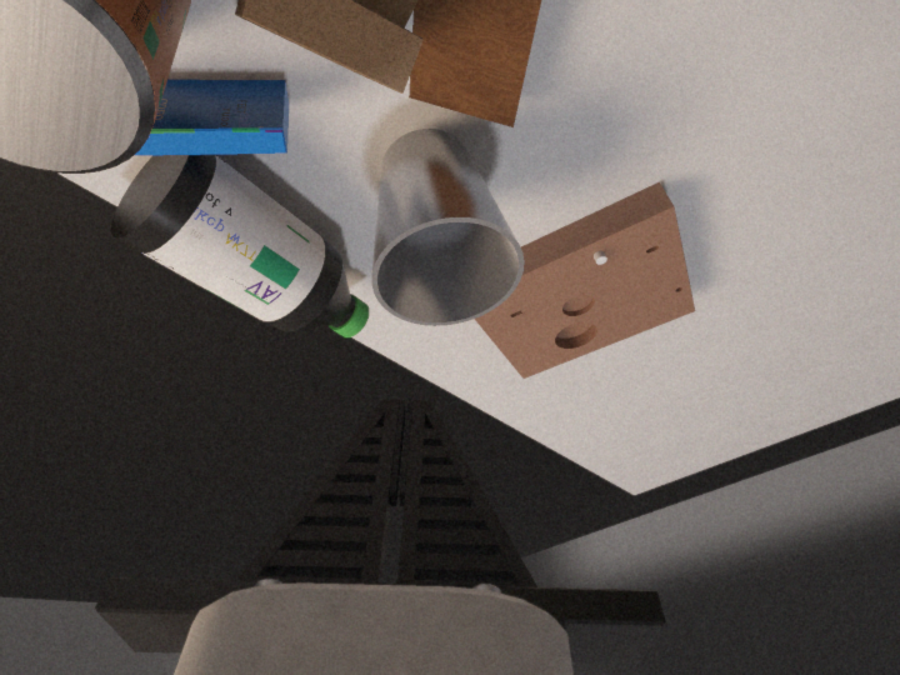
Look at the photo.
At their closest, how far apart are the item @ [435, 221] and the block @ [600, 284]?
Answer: 6.9 centimetres
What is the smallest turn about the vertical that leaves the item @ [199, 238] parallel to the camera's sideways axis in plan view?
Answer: 56°
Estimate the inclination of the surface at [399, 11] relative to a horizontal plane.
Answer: 0°
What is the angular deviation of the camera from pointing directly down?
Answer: 54°
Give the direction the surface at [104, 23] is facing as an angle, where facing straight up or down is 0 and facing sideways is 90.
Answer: 46°
